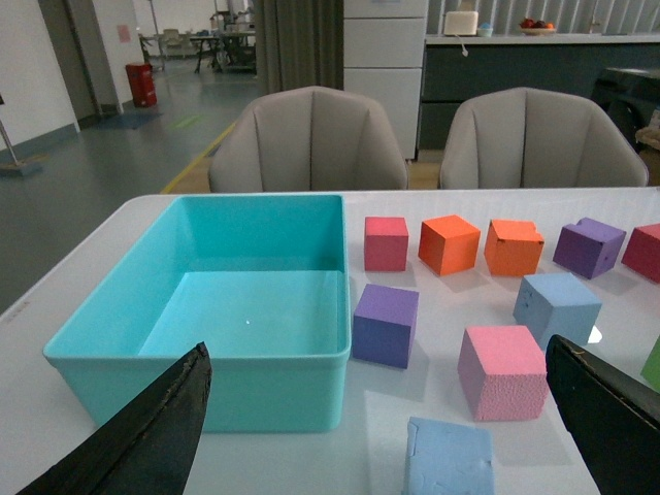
The camera's distance to pixel (155,338) comes out to 47.3 cm.
Ranking pixel (261,301) and pixel (542,145) by depth, the farther comes out as pixel (542,145).
Behind pixel (168,391), at a greater camera distance, sits pixel (599,304), by 34.1 cm.
Between pixel (168,391) and pixel (155,338), the distance is 43.3 cm.
